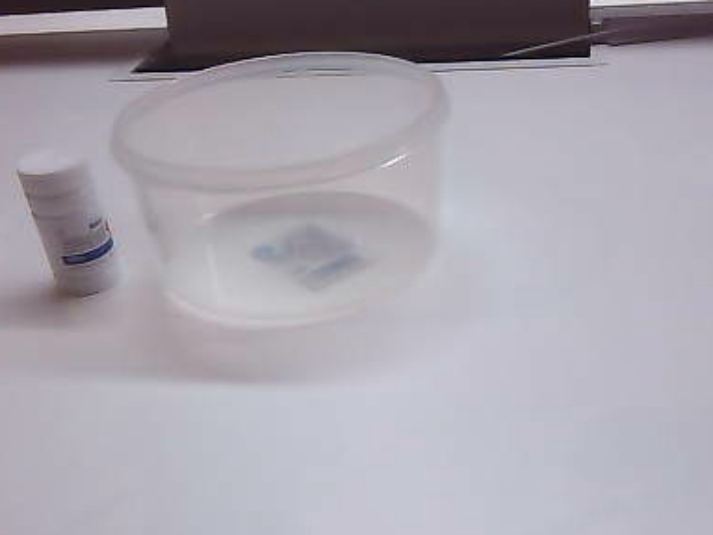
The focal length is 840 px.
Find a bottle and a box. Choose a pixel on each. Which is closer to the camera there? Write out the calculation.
Bottle: at (69, 225), depth: about 37.7 cm
Box: at (281, 186), depth: about 32.5 cm
Comparison: 32.5 < 37.7
Answer: box
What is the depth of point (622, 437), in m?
0.285
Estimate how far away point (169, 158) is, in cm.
35.1
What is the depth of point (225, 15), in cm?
72.9
